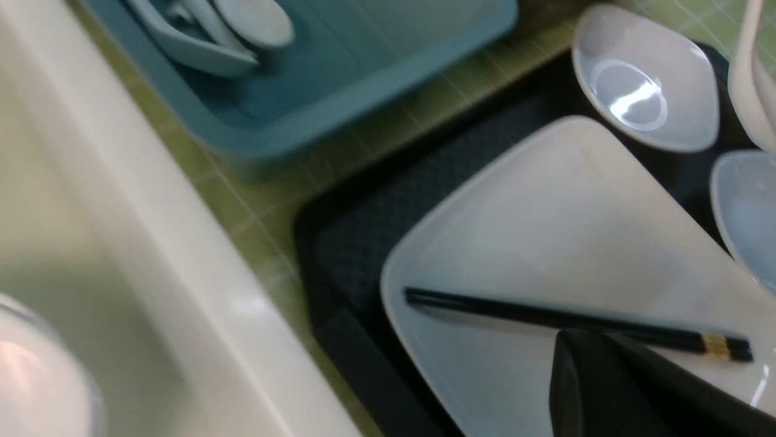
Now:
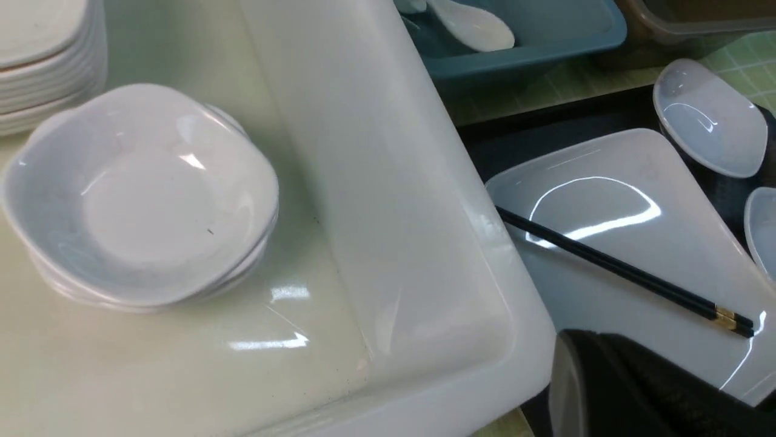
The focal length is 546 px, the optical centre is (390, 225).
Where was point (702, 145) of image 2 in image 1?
[643, 116]
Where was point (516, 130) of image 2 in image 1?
[416, 167]
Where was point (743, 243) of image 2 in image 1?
[717, 237]
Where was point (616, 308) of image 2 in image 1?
hidden
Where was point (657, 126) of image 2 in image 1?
[585, 105]
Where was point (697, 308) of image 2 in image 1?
[675, 341]
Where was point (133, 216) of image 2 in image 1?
out of view
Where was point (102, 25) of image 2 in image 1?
out of view
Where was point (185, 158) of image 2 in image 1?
out of view
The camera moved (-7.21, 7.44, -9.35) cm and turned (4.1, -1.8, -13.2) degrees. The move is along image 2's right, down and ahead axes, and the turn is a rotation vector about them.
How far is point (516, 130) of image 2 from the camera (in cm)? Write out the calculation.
In image 1: (416, 167)
Lens distortion: small
With the camera's turn undone = (416, 167) rotated by (-4.1, 1.8, 13.2) degrees = (441, 215)
Parallax in y = 215 - 130 = 85 px
Pixels from centre = 215 - 225 = -10 px
Depth = (focal length · move down - pixels from centre · move ahead) / parallax = (546 · 7.44 - (-10) · (-9.35)) / 85 = (4062.24 - 93.5) / 85 = 3968.74 / 85 = 46.7 cm
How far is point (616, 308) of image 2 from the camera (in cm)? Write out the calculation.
In image 1: hidden, so can't triangulate
Depth by eye ≈ 41.8 cm
